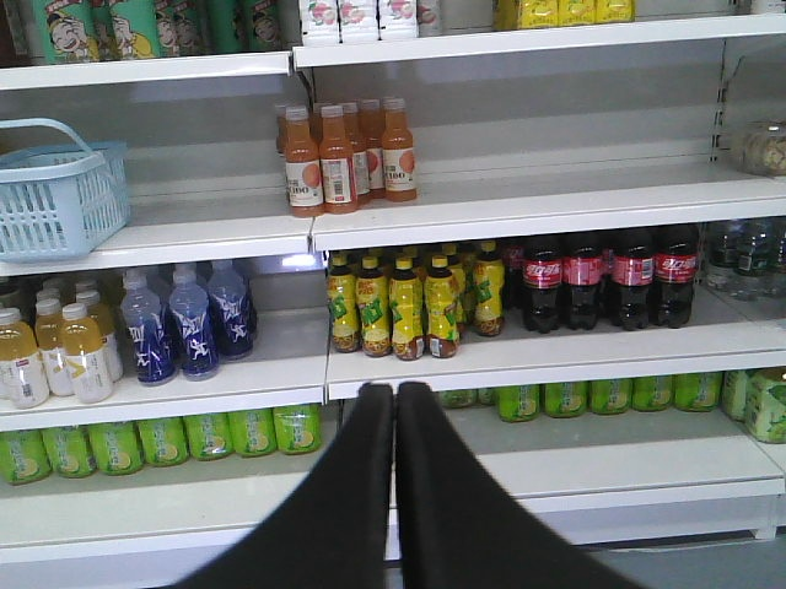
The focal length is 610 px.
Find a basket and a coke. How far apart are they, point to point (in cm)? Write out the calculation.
Basket: at (64, 193), depth ≈ 94.4 cm
Coke: at (542, 270), depth ≈ 122.4 cm
Offset across the image ≈ 81.5 cm
Depth offset = 122.4 - 94.4 = 28.0 cm
Distance = √(offset across the image² + depth offset²) = √(81.5² + 28.0²) = 86.2 cm
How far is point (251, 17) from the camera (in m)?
1.160
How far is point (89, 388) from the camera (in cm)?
111.8
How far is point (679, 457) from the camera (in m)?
1.265
